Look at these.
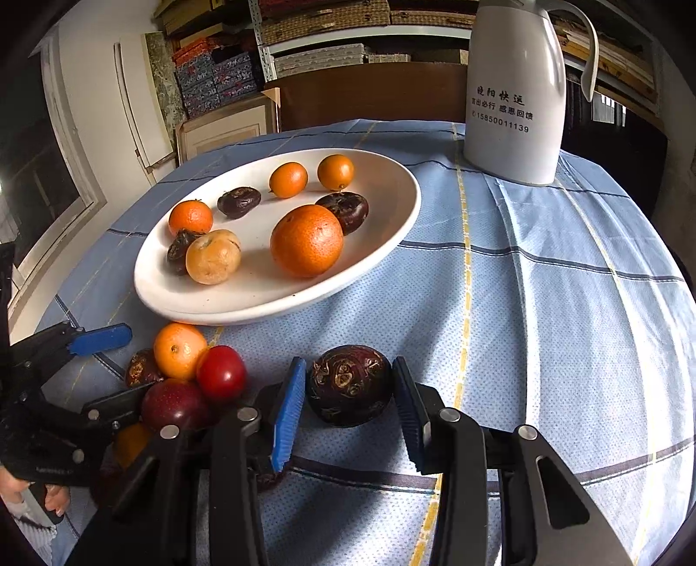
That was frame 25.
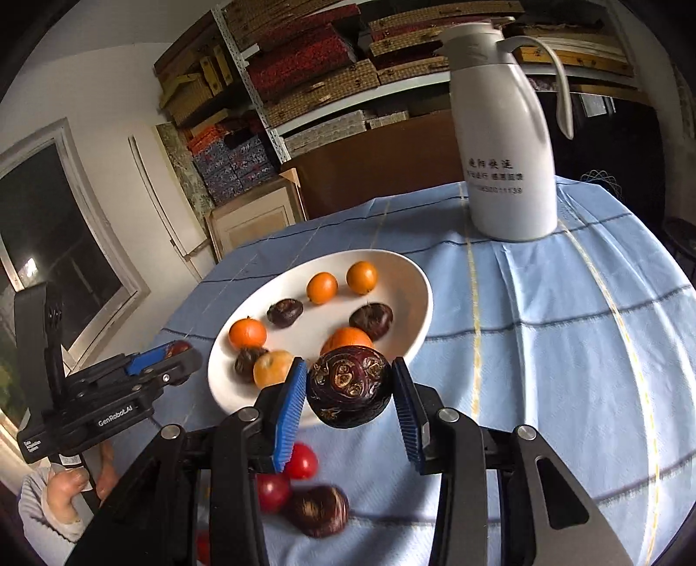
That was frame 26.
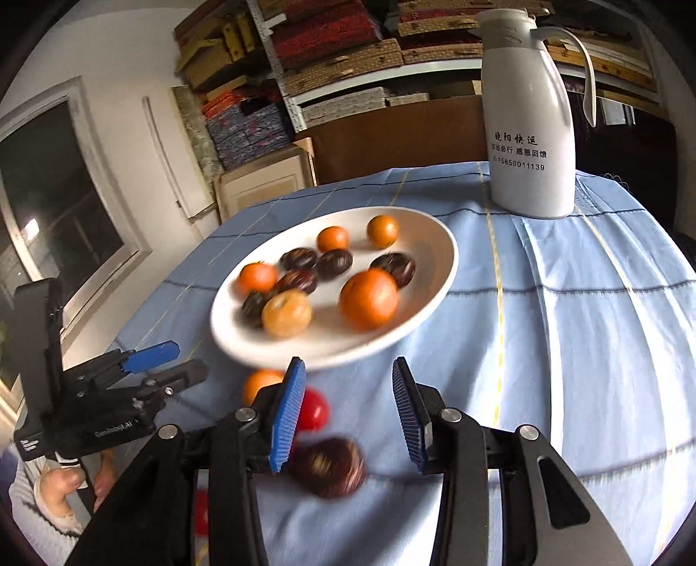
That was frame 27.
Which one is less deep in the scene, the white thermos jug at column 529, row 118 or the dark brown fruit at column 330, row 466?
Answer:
The dark brown fruit.
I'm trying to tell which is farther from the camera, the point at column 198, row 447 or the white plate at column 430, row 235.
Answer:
The white plate at column 430, row 235.
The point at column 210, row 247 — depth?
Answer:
Roughly 530 millimeters.
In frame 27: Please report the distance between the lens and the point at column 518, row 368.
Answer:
Roughly 156 millimeters.
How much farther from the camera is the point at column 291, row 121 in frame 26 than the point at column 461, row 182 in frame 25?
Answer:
749 millimeters.
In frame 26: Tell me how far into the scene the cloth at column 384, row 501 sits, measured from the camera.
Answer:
Roughly 141 millimeters.
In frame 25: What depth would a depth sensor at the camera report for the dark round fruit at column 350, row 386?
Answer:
Roughly 106 millimeters.
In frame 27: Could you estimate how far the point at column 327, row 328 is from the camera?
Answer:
Roughly 230 millimeters.
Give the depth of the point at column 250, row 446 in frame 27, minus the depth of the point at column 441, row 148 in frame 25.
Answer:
-272 millimeters.
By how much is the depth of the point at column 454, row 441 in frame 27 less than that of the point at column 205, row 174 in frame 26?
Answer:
1282 millimeters.
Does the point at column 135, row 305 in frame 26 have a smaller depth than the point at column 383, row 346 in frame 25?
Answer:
No.
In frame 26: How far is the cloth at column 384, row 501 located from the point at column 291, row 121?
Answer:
Roughly 1311 millimeters.
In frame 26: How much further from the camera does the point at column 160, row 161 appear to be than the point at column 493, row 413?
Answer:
Roughly 921 millimeters.
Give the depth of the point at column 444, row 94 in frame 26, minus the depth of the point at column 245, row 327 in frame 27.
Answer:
579 millimeters.
